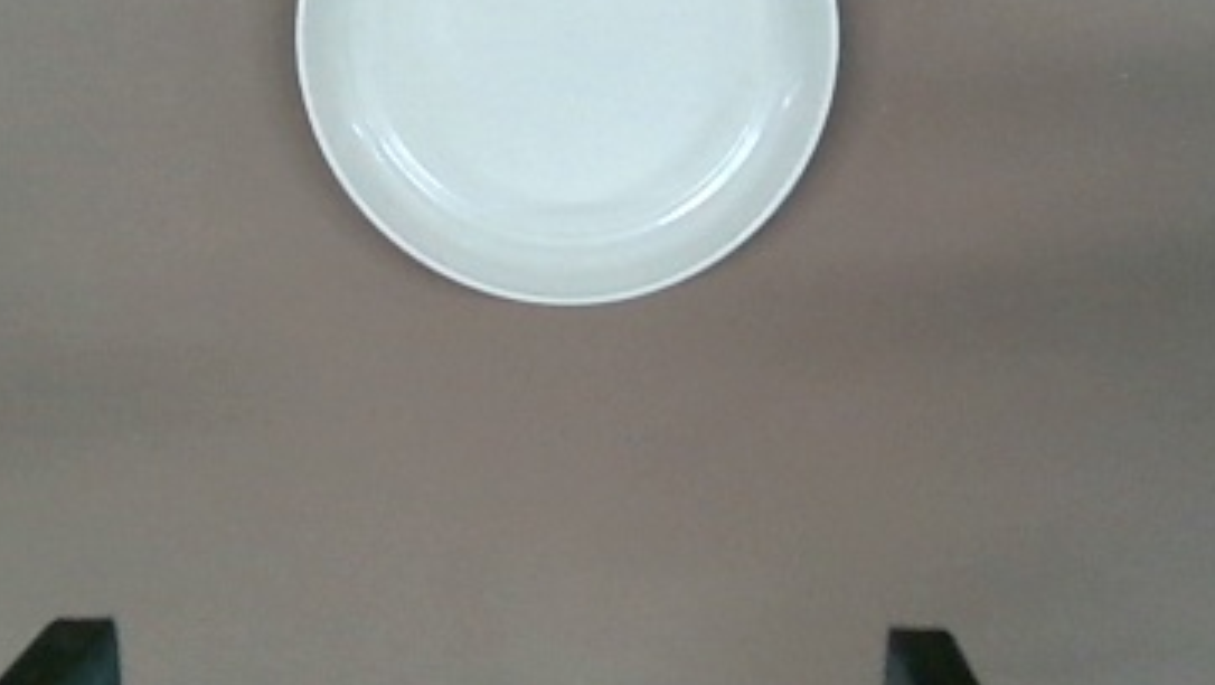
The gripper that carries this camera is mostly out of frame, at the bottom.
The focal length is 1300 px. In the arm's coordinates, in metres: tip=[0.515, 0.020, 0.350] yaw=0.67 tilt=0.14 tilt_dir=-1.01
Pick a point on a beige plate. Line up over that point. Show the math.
Beige plate: pixel (568, 38)
Going straight down, the gripper lands at: (574, 110)
Offset right in the image: about -0.001 m
Offset up in the image: about 0.028 m
Image right, in the arm's axes = (cos(yaw), sin(yaw)) = (cos(0.67), sin(0.67)) = (0.784, 0.621)
Image up, in the arm's axes = (-sin(yaw), cos(yaw)) = (-0.621, 0.784)
Move = offset right * image right + offset up * image up = -0.001 * (0.784, 0.621) + 0.028 * (-0.621, 0.784) = (-0.018, 0.021) m
Target = tip + move = (0.515, 0.020) + (-0.018, 0.021) = (0.497, 0.041) m
Distance to move = sqrt((-0.018)^2 + 0.021^2) = 0.028 m
Lined up before moving (within 0.02 m)? 0.028 >= 0.02, so no
